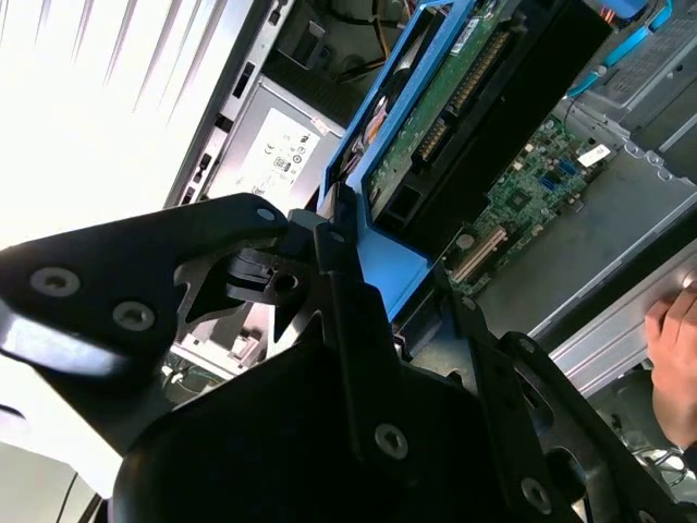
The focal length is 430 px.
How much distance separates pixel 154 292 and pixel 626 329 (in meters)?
0.664

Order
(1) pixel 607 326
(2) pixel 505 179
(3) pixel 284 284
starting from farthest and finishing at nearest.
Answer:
(1) pixel 607 326, (2) pixel 505 179, (3) pixel 284 284

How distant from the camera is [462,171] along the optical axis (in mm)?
122

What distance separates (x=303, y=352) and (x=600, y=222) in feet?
1.403

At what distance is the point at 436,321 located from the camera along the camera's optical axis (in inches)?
4.98

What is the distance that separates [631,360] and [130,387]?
0.712m

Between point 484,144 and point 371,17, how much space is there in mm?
359

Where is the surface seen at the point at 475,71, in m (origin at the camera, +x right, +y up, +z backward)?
(0.034, 0.050, -0.115)

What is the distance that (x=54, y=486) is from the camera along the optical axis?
3.746 feet

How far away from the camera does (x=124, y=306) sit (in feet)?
0.227

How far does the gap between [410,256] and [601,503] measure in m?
0.075

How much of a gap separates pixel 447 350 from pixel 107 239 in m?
0.082

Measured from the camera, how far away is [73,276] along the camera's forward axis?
0.226 feet

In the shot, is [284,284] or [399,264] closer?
[284,284]

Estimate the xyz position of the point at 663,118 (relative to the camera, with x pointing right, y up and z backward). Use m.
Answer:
(0.225, 0.101, -0.303)

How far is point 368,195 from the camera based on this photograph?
149 mm

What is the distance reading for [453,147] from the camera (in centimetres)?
12.1

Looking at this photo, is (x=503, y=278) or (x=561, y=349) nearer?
(x=503, y=278)

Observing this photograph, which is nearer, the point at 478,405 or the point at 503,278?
the point at 478,405

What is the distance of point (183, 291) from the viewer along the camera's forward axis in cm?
9.1

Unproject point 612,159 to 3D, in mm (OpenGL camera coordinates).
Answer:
(283, 106, -455)

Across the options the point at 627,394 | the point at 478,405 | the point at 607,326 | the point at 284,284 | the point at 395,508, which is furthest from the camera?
the point at 627,394

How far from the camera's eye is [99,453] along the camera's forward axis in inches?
2.45
